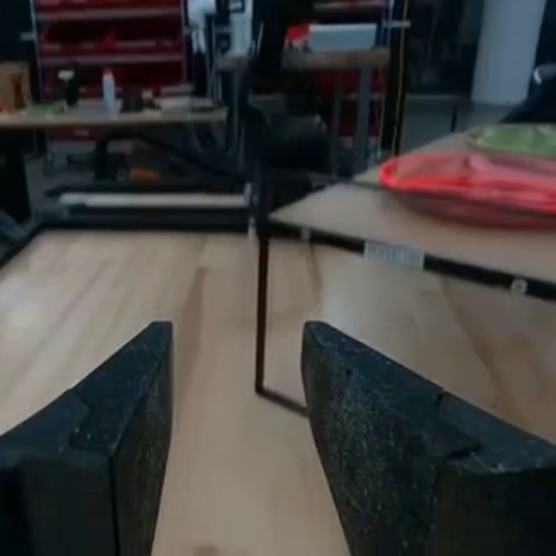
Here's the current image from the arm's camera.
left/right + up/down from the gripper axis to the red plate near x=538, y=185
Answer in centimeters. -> 24.0 to the right / 3.3 down
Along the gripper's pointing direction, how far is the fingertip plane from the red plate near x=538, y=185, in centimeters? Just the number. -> 30.0
